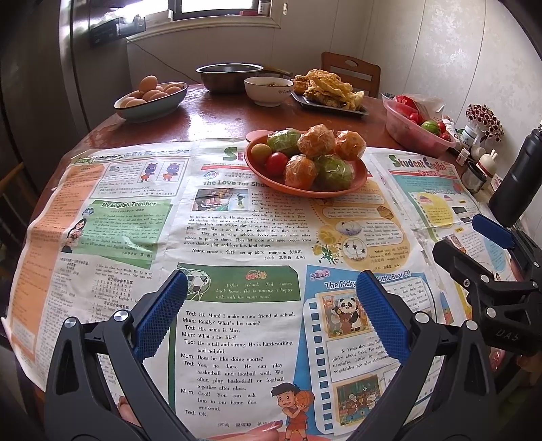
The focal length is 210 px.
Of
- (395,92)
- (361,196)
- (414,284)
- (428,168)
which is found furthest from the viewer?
(395,92)

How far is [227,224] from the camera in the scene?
0.667ft

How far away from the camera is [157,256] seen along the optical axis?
170 millimetres

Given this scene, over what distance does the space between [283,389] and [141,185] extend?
26.7 cm

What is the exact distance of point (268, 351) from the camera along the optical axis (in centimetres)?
13.1

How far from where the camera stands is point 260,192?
0.783ft

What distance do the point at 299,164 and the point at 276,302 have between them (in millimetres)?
140

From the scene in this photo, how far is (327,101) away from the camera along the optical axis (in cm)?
46.4

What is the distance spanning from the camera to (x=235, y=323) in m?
0.143

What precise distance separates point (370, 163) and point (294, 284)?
24.6cm

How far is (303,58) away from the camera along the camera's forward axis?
103.9 cm

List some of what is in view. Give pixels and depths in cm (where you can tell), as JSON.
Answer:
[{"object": "dark flask", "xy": [518, 183]}, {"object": "orange plate", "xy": [359, 183], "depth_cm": 23.5}, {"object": "small yellow fruit", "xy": [259, 151], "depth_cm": 24.7}, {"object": "red tomato", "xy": [276, 163], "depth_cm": 23.8}, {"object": "white bowl", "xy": [267, 90], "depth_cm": 38.4}, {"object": "pink tub", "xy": [407, 133], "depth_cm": 35.6}]

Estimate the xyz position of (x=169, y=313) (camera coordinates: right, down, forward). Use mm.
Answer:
(-49, 46, 84)

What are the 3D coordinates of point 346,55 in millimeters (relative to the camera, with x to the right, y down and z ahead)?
(516, -1108, 1048)

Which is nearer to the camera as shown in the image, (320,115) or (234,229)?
(234,229)

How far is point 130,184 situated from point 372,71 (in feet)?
4.572

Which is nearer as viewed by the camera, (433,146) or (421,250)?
(421,250)

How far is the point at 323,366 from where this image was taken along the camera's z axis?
12.4 cm
